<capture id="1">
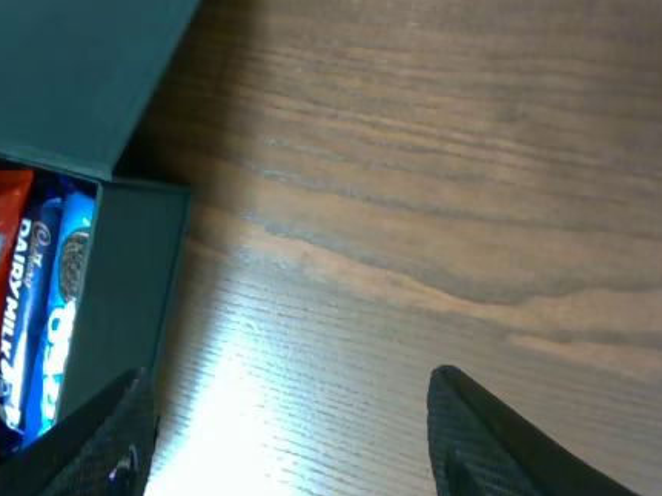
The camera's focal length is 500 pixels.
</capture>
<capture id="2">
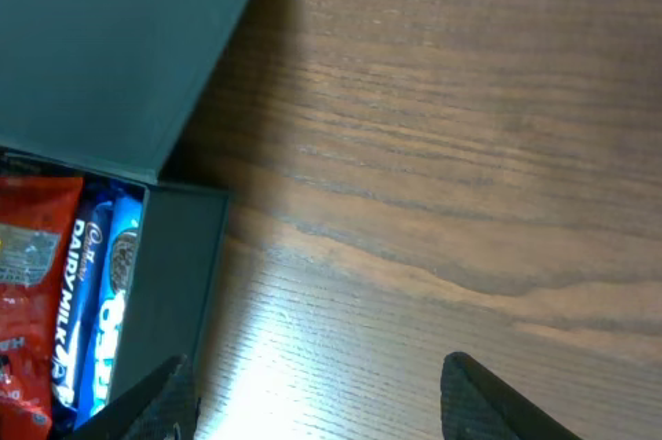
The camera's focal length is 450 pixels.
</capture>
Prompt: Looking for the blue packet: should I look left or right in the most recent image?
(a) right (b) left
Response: b

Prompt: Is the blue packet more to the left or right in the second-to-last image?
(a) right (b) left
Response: b

